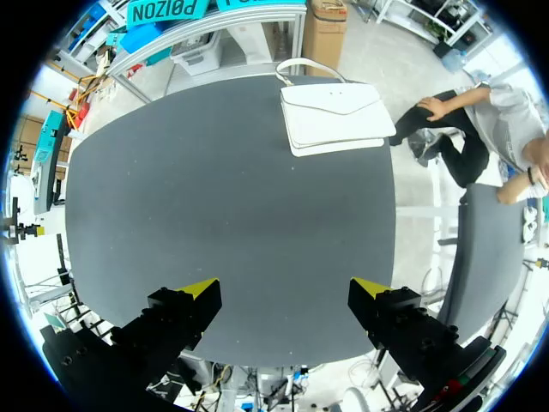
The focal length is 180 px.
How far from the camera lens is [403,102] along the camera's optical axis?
107.4cm

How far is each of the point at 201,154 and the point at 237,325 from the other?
0.371 meters

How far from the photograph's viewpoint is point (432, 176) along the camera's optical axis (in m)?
1.063

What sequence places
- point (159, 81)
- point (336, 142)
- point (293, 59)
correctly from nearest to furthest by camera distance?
point (336, 142) < point (293, 59) < point (159, 81)

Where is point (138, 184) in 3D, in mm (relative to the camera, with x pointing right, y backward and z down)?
(-350, -329, -69)

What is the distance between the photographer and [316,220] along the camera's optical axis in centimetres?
32.8

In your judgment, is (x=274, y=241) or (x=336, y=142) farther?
(x=274, y=241)

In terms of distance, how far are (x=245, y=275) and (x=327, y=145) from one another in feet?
0.940

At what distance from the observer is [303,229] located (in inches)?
12.93

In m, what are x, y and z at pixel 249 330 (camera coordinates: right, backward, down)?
(-0.076, -0.330, 0.257)

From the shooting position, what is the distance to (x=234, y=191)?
32.9 centimetres

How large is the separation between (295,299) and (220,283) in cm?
15.4

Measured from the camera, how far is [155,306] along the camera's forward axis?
0.061 metres

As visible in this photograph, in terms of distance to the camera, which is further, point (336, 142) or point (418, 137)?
point (418, 137)

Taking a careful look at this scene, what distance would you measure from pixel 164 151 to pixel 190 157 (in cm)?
8.2

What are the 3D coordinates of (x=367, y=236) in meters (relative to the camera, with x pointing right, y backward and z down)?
(0.163, -0.328, 0.046)

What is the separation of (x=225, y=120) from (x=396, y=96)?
4.999 feet

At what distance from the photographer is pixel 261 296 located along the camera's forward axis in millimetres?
329

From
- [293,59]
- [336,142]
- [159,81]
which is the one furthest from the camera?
[159,81]

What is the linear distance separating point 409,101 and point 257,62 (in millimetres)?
1289

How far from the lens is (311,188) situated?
0.328m

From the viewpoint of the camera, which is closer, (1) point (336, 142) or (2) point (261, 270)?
(1) point (336, 142)

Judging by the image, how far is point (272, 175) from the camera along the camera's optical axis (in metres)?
0.328
